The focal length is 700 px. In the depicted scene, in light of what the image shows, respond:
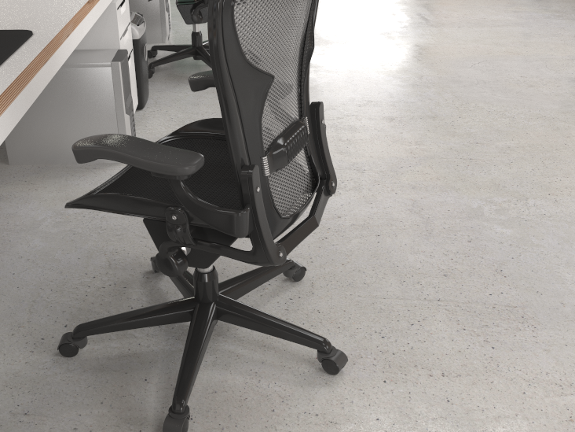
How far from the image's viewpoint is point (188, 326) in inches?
79.8

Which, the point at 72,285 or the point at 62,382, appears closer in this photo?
the point at 62,382

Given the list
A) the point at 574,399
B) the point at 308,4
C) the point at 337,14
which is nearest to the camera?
the point at 308,4

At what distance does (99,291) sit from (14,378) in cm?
42

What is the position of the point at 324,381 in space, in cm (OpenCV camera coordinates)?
(9, 43, 183)

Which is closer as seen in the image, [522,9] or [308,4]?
[308,4]

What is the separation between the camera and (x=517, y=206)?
2.72m

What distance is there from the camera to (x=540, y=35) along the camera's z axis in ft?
17.0

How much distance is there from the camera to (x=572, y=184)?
2.90 m

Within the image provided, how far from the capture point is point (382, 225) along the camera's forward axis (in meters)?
2.58

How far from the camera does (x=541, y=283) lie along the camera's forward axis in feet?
7.37

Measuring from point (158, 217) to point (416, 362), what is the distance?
831 mm

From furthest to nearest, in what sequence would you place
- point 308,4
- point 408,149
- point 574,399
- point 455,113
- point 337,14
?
1. point 337,14
2. point 455,113
3. point 408,149
4. point 574,399
5. point 308,4

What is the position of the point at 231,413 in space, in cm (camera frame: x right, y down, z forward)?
(-14, 49, 172)

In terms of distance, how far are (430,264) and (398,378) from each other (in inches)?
23.5

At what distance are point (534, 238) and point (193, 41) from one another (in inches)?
103

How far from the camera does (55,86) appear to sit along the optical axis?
9.47 feet

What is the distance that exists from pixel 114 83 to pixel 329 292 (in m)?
1.37

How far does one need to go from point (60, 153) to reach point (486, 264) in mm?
1850

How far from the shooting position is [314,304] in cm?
213

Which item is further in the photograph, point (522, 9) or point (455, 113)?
point (522, 9)

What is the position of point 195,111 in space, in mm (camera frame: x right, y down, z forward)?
(-486, -555, 3671)

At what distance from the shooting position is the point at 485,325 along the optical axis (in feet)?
6.73
